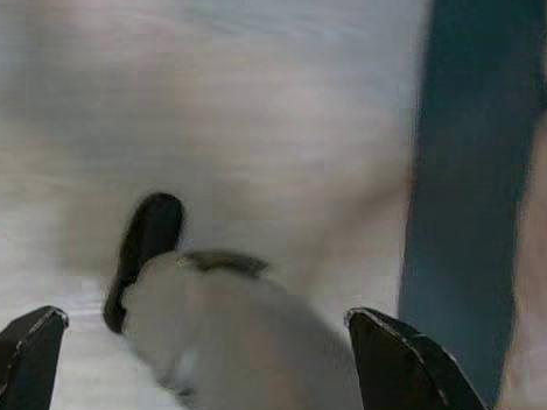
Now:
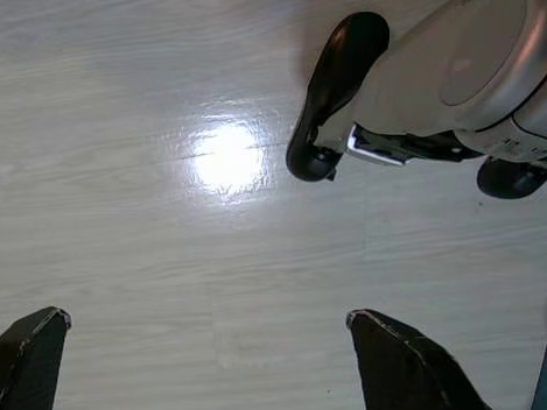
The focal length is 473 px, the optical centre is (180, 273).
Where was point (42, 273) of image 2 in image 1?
out of view
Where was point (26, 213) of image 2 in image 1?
out of view
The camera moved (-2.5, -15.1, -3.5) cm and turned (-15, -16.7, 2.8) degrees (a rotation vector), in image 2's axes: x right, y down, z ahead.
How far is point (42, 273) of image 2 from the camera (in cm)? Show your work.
Same point in image 1: out of view, so can't triangulate
Depth by eye ≈ 70.4 cm
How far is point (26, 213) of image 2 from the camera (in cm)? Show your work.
Same point in image 1: out of view, so can't triangulate
Depth by eye ≈ 66.4 cm
